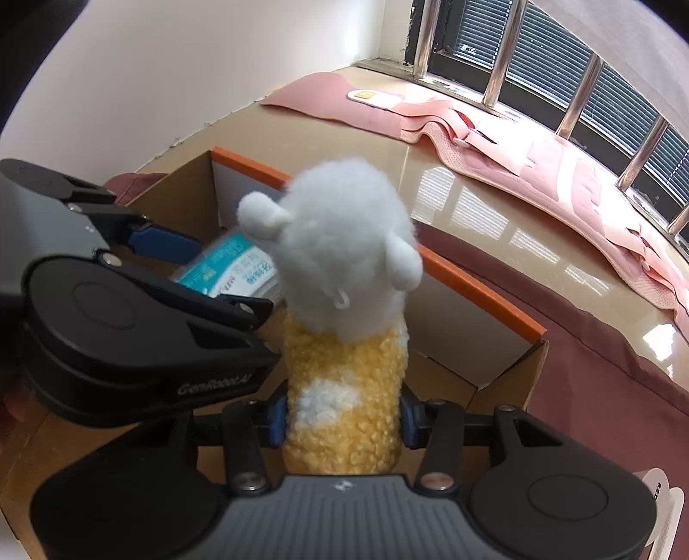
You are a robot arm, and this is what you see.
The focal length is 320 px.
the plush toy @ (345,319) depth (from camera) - 0.105 meters.
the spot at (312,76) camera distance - 0.394 meters.
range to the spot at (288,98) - 0.361 meters.
